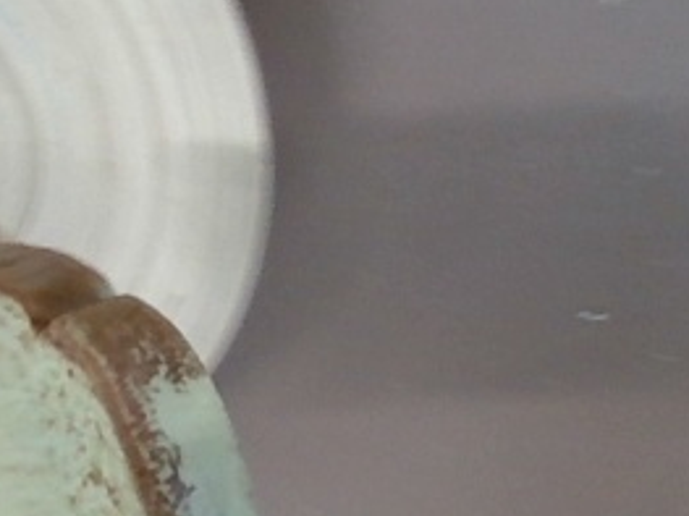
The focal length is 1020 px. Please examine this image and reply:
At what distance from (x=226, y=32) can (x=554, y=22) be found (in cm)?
11.2

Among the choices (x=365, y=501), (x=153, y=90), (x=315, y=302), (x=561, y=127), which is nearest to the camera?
(x=153, y=90)

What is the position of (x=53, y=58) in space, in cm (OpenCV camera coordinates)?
(-10.2, -7.0, 34.7)

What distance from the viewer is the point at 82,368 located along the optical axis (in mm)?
153

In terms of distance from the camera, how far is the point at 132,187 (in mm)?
365

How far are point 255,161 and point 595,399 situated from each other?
0.17m

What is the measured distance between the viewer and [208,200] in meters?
0.36

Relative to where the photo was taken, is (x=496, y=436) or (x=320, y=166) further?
(x=496, y=436)

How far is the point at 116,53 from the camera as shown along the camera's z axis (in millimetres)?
343

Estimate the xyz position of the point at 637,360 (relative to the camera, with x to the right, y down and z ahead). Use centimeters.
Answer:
(11.4, 4.0, 41.0)

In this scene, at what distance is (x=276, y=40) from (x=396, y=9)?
0.142ft

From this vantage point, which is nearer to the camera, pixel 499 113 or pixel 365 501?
pixel 499 113

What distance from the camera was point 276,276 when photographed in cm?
39.6

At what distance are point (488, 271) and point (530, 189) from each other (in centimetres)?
3.6

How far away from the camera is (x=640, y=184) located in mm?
379

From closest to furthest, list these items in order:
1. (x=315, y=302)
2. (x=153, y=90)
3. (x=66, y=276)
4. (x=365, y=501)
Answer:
(x=66, y=276)
(x=153, y=90)
(x=315, y=302)
(x=365, y=501)

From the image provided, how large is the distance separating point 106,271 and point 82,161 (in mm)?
43

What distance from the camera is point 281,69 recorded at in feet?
1.19

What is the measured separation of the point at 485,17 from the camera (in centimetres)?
35.3

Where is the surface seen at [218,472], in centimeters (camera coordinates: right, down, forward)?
(-2.0, 3.3, 15.7)

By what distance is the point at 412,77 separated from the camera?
1.190ft

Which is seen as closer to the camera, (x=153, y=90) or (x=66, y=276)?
(x=66, y=276)

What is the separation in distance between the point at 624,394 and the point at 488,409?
5.4 cm
